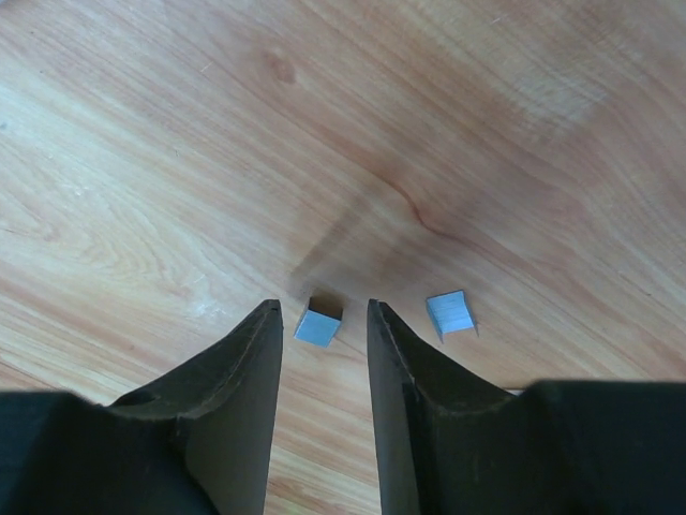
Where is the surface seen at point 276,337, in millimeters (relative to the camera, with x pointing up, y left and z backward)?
(-23, 19, -132)

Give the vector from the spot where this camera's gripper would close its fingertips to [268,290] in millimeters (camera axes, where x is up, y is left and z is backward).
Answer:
(6, 14, -11)

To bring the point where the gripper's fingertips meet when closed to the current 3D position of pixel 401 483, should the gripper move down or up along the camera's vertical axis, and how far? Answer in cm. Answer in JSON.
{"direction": "down", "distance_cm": 2.1}

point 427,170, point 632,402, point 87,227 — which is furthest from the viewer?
point 87,227

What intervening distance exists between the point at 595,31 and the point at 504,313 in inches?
3.41

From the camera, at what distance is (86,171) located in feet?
0.447

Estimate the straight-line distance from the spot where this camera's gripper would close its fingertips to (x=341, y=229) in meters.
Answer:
0.030

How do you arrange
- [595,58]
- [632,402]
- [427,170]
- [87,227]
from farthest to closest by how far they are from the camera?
[87,227] > [427,170] > [595,58] > [632,402]

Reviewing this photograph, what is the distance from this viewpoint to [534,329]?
158mm

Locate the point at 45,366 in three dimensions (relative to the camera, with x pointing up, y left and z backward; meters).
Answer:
(-0.050, 0.136, -0.204)

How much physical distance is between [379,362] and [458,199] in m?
0.052

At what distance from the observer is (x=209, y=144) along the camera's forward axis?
0.127m

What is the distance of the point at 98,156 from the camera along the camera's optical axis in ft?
0.435

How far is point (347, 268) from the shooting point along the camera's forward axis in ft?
0.492

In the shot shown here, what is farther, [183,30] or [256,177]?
[256,177]

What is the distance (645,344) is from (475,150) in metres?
0.095

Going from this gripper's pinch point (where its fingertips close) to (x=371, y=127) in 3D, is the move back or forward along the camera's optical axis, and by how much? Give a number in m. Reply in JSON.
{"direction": "back", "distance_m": 0.030}

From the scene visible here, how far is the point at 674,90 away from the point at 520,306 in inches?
2.87

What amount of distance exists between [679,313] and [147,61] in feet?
0.565

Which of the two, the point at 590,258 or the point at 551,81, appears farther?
the point at 590,258

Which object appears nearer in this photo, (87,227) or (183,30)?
(183,30)

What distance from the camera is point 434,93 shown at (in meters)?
0.113

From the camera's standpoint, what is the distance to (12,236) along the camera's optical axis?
156 millimetres

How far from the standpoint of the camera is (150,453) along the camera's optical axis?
49 mm

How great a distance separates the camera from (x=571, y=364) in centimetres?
16.7

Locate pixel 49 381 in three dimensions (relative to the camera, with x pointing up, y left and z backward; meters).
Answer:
(-0.059, 0.139, -0.211)

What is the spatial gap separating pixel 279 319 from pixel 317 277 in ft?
0.075
